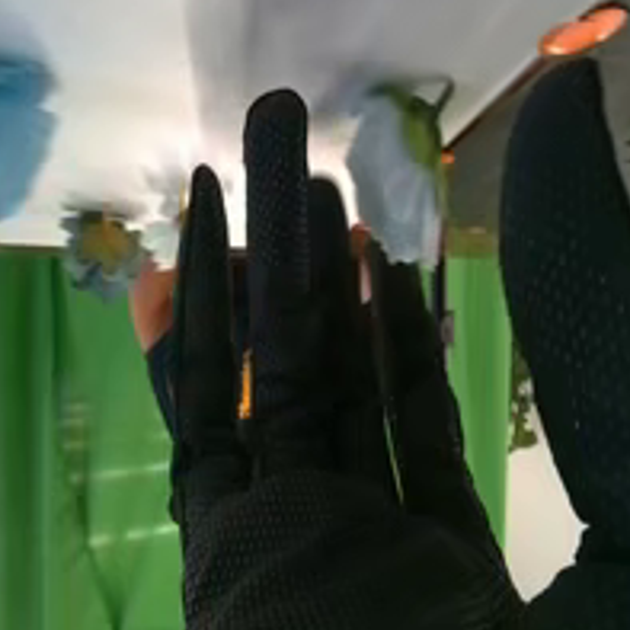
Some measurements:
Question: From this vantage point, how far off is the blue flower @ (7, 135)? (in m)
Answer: 0.115 m.

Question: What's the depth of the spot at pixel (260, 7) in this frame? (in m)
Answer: 0.092 m.

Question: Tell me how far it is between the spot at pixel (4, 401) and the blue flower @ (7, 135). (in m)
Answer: 1.285 m.

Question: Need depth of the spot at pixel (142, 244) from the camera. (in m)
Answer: 0.252 m.

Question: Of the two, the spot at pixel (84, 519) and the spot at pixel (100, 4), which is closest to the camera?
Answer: The spot at pixel (100, 4).

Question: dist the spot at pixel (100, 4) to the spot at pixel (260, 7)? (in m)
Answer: 0.039 m.

